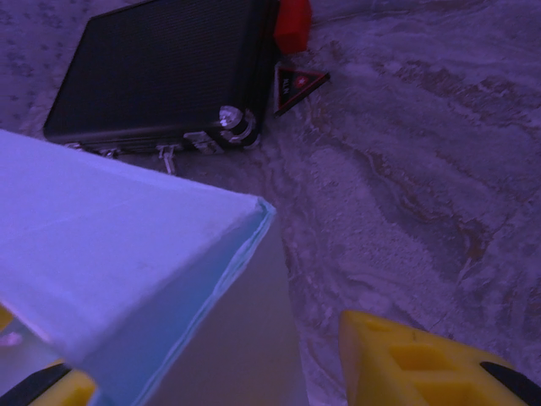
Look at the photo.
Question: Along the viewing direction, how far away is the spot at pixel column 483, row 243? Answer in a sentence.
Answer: The camera is 0.24 m from the spot at pixel column 483, row 243.

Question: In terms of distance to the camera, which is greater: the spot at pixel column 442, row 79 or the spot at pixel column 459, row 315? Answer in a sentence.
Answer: My answer is the spot at pixel column 442, row 79.

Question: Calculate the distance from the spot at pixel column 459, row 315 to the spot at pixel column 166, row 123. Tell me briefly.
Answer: 0.31 m or so.

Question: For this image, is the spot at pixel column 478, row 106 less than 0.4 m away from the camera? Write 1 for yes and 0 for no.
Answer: 1

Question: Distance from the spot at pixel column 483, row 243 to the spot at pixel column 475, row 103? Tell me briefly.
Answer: Looks like 0.12 m.

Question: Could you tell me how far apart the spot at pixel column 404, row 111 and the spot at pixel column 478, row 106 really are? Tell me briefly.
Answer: roughly 0.06 m

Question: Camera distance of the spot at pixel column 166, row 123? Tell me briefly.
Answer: 0.33 m or so.

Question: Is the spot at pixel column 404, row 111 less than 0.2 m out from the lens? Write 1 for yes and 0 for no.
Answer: 0

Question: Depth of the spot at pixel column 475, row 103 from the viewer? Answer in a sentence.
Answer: It's about 0.28 m away.

